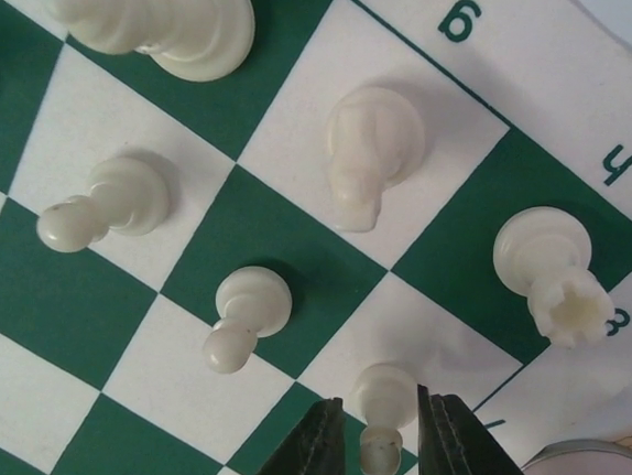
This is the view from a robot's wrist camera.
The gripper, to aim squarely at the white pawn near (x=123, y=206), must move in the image up.
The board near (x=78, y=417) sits 0.087 metres from the gripper's fingertips.
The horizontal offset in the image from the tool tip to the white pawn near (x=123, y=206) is 0.050 metres to the left.
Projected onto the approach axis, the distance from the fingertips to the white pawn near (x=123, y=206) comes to 0.010 metres.
